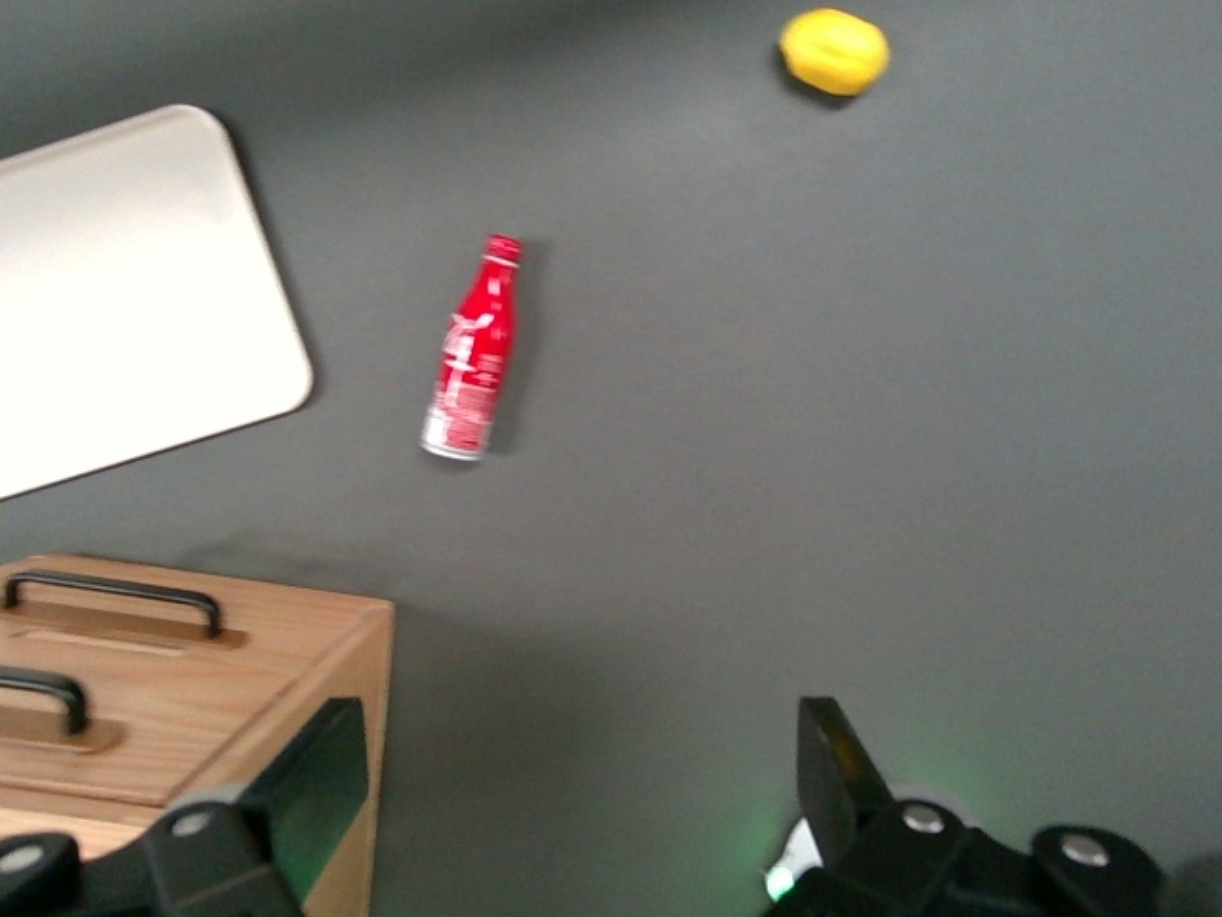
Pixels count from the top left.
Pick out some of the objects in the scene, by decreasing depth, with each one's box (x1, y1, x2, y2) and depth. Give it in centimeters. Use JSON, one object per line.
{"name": "white tray", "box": [0, 105, 311, 499], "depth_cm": 64.3}
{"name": "red bottle", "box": [420, 235, 521, 460], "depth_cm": 59.9}
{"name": "yellow lemon", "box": [779, 8, 890, 96], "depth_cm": 56.3}
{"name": "wooden drawer box", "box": [0, 556, 393, 917], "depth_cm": 44.9}

